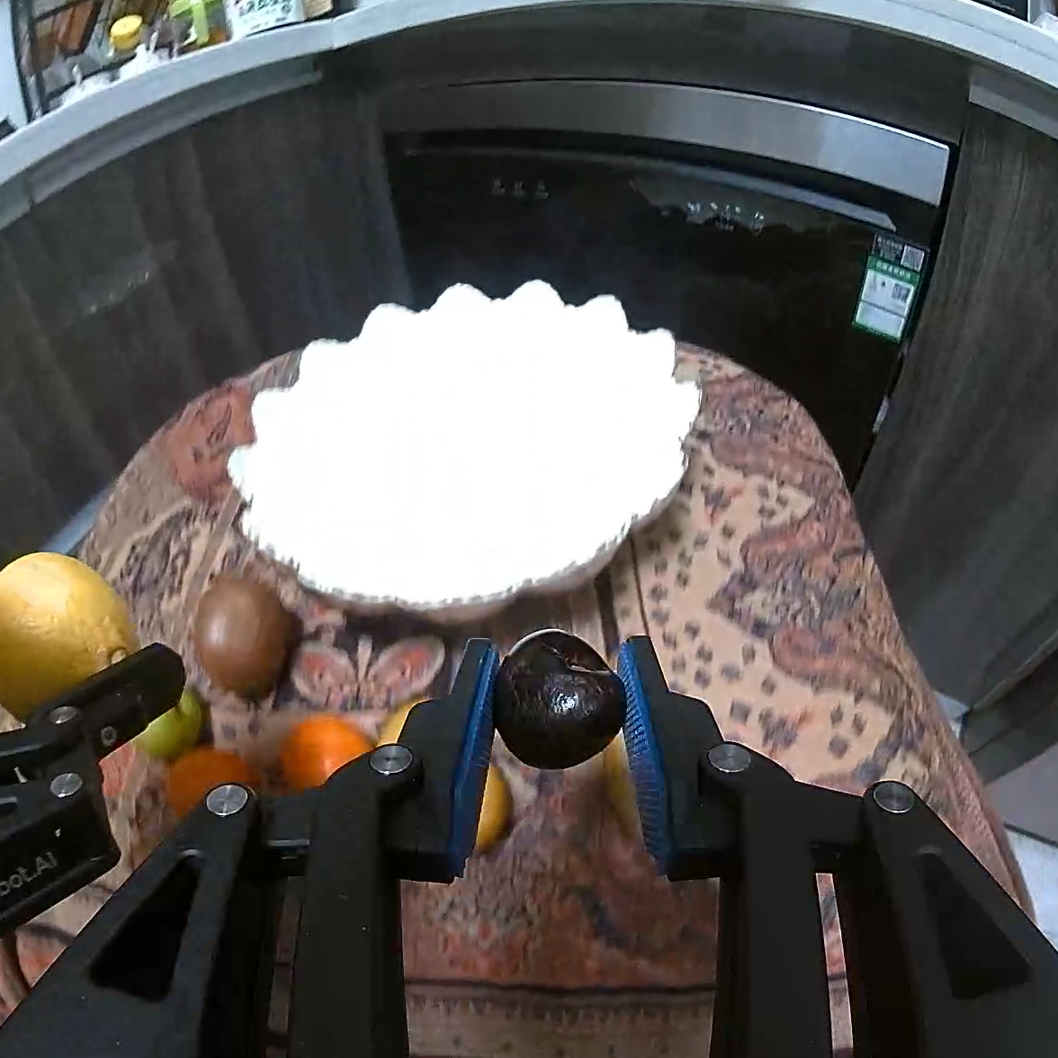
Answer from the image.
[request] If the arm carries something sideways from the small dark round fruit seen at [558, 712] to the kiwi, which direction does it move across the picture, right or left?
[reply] left
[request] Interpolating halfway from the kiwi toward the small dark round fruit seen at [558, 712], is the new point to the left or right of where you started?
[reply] right
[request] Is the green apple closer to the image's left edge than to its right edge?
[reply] yes
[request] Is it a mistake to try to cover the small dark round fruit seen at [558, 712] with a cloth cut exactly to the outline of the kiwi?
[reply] no
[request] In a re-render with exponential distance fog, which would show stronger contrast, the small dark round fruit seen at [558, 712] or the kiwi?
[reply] the small dark round fruit
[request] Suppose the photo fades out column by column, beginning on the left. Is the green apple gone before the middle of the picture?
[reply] yes
